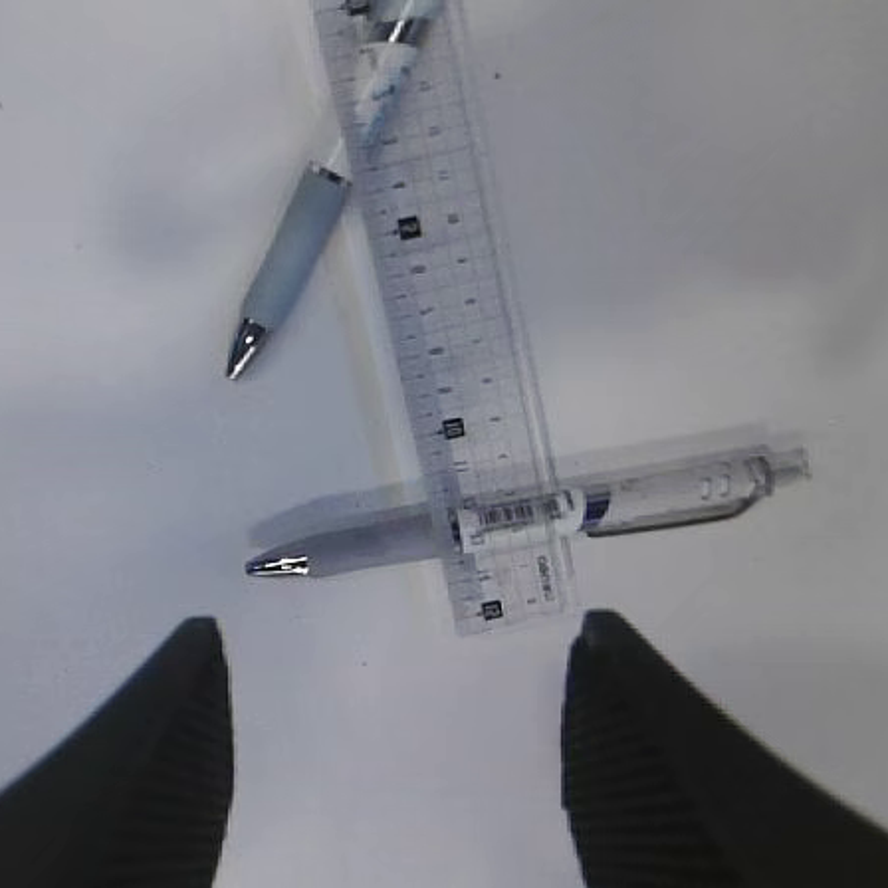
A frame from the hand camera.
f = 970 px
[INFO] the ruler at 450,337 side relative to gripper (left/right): Right.
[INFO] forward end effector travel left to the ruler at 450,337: 129 mm.
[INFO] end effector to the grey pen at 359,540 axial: 118 mm.
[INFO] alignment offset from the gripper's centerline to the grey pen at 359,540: Left 7 mm, down 55 mm.
